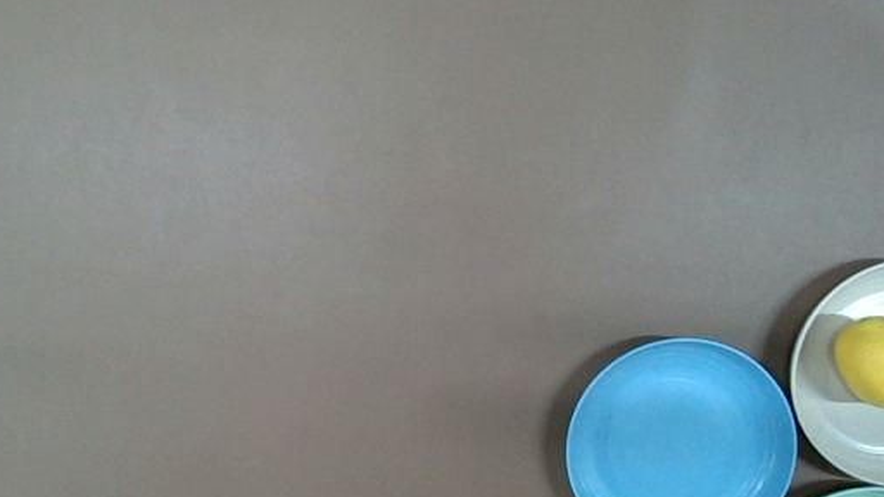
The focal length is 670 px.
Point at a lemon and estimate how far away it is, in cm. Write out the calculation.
Pixel: (874, 347)
Edge pixels: (874, 318), (874, 404)
Apparent size = 404 - 318 = 86 px
Real size ≈ 7.0 cm
Distance from the camera = focal length × real size / apparent size = 670 × 7.0 / 86 = 54.5 cm
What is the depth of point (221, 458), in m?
0.619
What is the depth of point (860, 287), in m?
0.574
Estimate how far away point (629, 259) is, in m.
0.593
